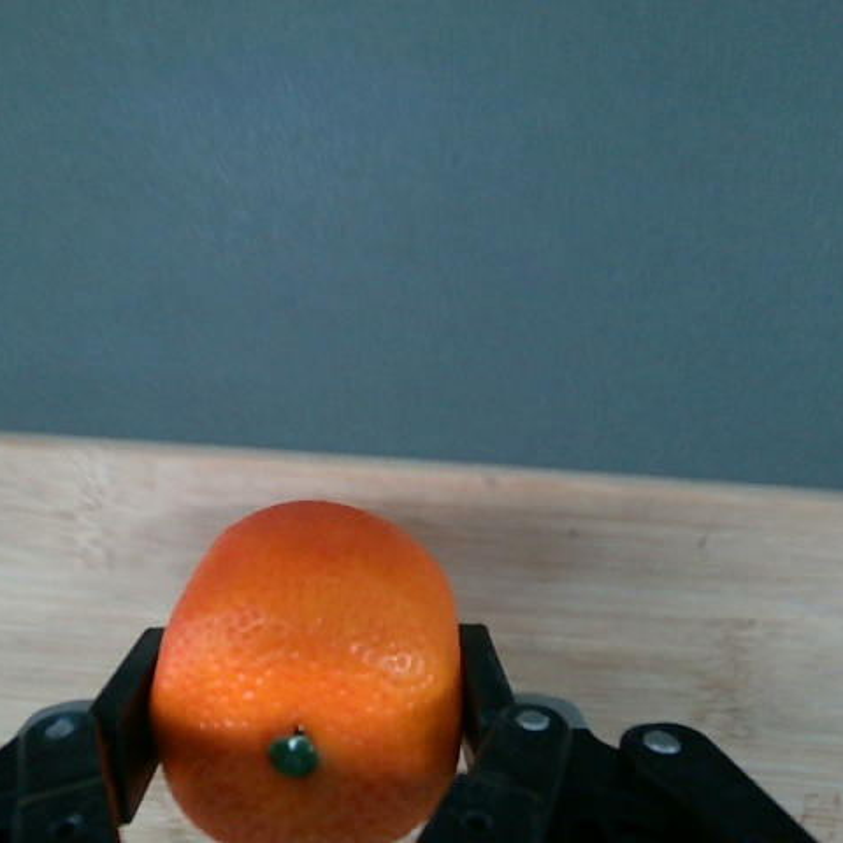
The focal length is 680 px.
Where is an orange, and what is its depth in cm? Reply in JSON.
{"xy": [306, 689], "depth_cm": 12.2}
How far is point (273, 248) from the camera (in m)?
0.20
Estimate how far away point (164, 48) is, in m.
0.19
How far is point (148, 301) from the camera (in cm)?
19.8
